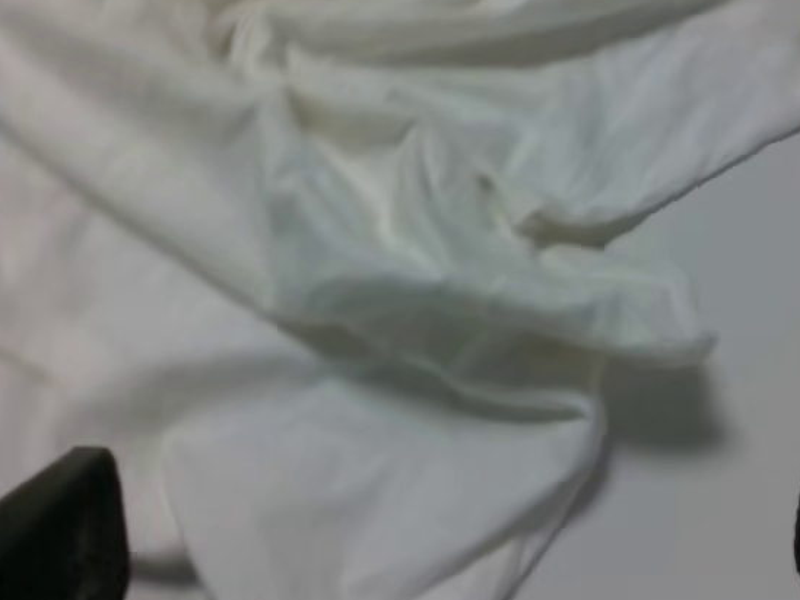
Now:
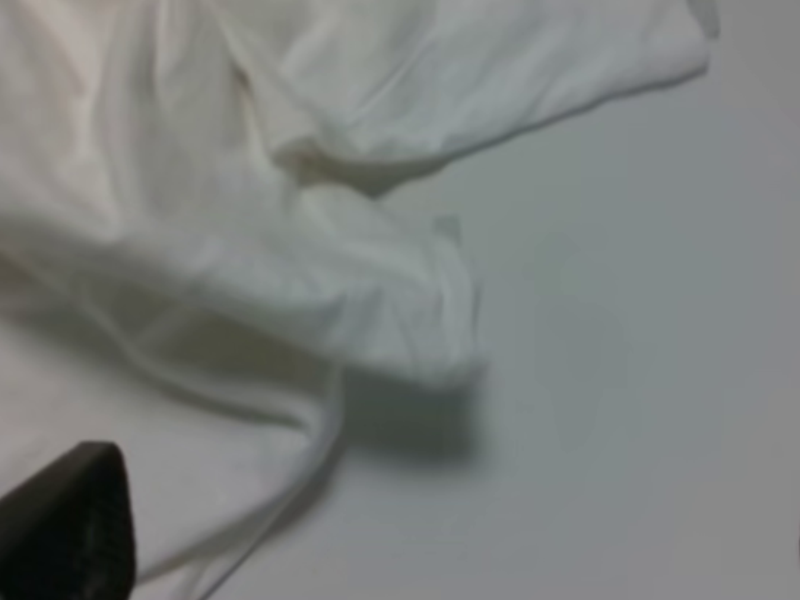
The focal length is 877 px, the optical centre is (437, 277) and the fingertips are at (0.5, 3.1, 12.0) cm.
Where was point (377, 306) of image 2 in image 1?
[620, 306]
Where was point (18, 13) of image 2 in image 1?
[332, 171]
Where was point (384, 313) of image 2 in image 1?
[626, 310]
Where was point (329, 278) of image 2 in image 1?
[581, 289]
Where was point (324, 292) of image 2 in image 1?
[581, 297]
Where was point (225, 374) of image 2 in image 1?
[516, 383]
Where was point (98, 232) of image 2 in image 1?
[427, 277]
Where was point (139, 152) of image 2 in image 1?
[436, 231]
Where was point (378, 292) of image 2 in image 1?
[618, 296]
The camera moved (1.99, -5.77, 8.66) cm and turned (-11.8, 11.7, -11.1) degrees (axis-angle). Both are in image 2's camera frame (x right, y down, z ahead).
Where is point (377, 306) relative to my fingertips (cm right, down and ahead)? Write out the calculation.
Same point in image 1: (620, 306)
Lens distortion: small
Without the rotation = (620, 306) rotated by (11.8, -11.7, 11.1) degrees = (448, 143)
Parallax in y = 143 - 306 = -163 px
Pixels from centre = 143 - 277 = -134 px
Depth = (focal length * move down - pixels from centre * move ahead) / parallax = (877 * (-5.77) - (-134) * 8.66) / (-163) = (-5060.29 - (-1160.44)) / (-163) = -3899.85 / (-163) = 23.9 cm
Right of the camera = (x - centre x) * depth / focal length = (377 - 437) * 23.9 / 877 = -1.6 cm
Down from the camera = (y - centre y) * depth / focal length = (306 - 277) * 23.9 / 877 = 0.8 cm
Offset = (right, down, depth) - fingertips = (-1.6, 0.8, 23.9) - (0.5, 3.1, 12.0) = (-2.1, -2.3, 11.9) cm
Would closing now pinch that exact spot? no
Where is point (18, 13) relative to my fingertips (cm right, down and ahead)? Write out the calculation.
Same point in image 1: (332, 171)
Lens distortion: small
Without the rotation = (332, 171) rotated by (11.8, -11.7, 11.1) degrees = (177, -68)
Parallax in x = 177 - 18 = 159 px
Pixels from centre = 177 - 437 = -260 px
Depth = (focal length * move right - pixels from centre * move ahead) / parallax = (877 * 1.99 - (-260) * 8.66) / 159 = (1745.23 - (-2251.6)) / 159 = 3996.83 / 159 = 25.1 cm
Right of the camera ≈ -11.9 cm
Down from the camera ≈ -7.5 cm
Offset = (right, down, depth) - fingertips = (-11.9, -7.5, 25.1) - (0.5, 3.1, 12.0) = (-12.4, -10.6, 13.1) cm
Would closing now pinch that exact spot? no
